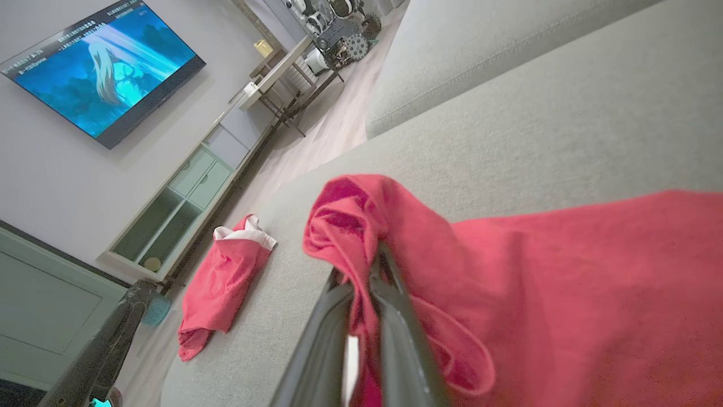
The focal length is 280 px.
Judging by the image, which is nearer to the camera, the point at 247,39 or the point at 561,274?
the point at 561,274

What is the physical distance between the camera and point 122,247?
68.42 inches

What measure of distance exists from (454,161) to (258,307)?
0.29 meters

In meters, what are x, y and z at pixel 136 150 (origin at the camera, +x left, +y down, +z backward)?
(1.694, -0.580, -2.050)

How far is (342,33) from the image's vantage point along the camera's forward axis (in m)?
2.60

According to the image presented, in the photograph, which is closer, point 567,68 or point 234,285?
point 567,68

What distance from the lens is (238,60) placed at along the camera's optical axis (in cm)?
283.2

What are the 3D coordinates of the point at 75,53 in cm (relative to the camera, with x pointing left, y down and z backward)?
(196.9, -119.1, -179.0)

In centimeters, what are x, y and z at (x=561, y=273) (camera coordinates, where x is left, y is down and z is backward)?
(-10.1, 2.3, -14.0)

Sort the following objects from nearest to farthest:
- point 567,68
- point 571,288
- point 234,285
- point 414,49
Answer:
1. point 571,288
2. point 567,68
3. point 234,285
4. point 414,49

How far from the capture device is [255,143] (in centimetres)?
246.9

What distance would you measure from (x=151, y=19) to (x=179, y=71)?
449mm

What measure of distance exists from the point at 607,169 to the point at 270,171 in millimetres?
2258

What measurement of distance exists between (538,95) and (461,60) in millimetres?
291

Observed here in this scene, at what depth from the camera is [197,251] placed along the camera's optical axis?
2.14 metres

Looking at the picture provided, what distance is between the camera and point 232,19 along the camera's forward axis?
9.355 feet

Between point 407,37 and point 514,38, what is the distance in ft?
1.16

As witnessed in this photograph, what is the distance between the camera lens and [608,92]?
0.21m

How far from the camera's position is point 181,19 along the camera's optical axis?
7.983 feet

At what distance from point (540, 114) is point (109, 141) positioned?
258.7 cm

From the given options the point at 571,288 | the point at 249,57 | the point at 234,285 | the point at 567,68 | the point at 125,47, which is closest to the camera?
the point at 571,288

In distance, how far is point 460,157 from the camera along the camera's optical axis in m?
0.27

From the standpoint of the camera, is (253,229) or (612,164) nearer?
(612,164)
